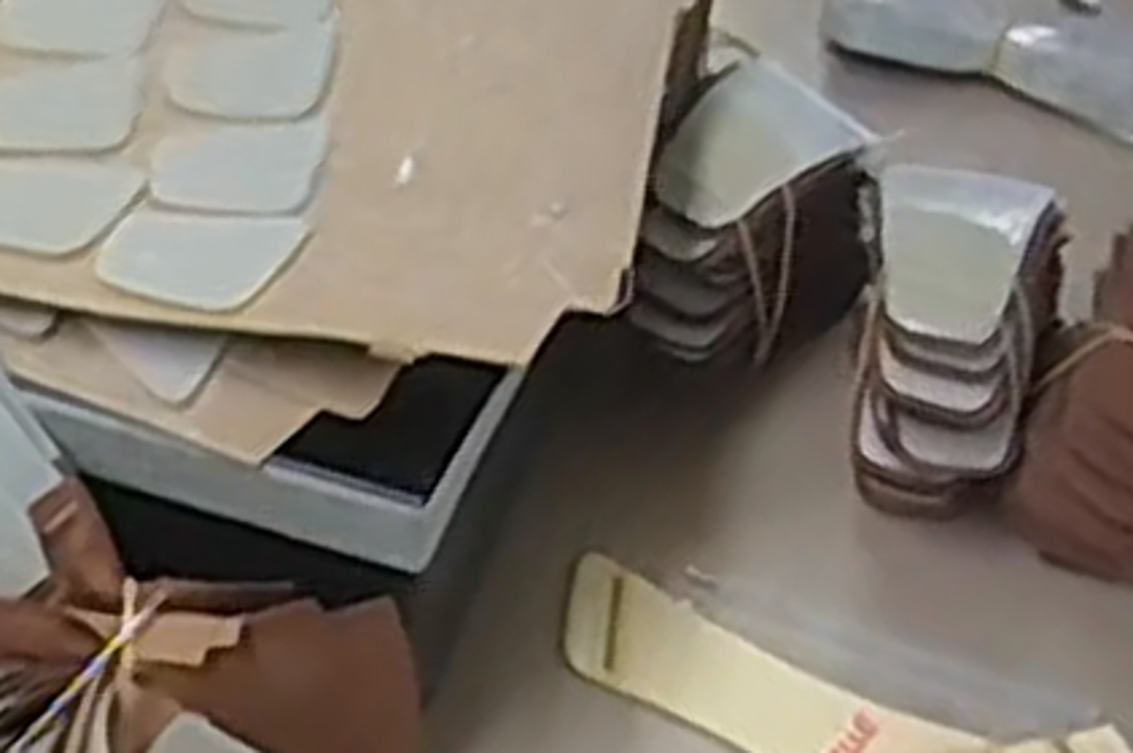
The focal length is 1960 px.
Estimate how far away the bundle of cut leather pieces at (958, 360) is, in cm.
61.5
